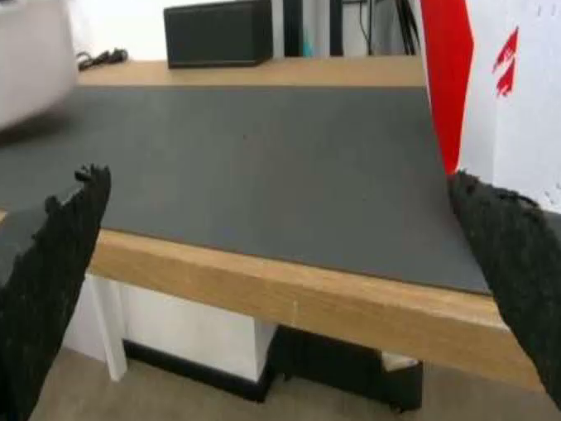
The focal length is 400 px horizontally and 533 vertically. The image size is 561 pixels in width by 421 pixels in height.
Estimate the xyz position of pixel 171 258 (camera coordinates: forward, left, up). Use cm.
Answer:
(26.9, 7.3, -2.4)

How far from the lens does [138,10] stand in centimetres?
99.1

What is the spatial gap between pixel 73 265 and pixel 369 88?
0.553 metres

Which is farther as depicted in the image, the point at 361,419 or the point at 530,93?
the point at 361,419

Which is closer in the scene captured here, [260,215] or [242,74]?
[260,215]

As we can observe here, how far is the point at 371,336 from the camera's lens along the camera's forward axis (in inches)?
9.21

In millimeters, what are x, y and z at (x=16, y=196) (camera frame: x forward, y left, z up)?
(358, 245, 9)

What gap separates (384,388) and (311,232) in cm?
101.7

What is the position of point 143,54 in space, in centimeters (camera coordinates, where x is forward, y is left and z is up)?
(102.2, 35.8, 30.6)

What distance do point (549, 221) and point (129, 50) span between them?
1092 mm

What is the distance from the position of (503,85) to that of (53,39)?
45.7 cm

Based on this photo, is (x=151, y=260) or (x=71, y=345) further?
(x=71, y=345)

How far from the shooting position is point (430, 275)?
0.236m

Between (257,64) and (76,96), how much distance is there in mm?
348

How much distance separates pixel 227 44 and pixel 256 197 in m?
0.538

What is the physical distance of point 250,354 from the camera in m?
1.203

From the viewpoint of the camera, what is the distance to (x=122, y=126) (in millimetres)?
514

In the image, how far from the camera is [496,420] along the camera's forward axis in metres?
1.172

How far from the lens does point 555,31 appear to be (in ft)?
0.632

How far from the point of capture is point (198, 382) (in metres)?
1.301

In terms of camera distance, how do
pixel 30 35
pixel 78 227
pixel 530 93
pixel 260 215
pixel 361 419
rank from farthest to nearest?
pixel 361 419 > pixel 30 35 > pixel 260 215 > pixel 530 93 > pixel 78 227

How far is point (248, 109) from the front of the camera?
538 millimetres

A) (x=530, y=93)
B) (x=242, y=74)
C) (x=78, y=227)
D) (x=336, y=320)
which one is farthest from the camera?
(x=242, y=74)
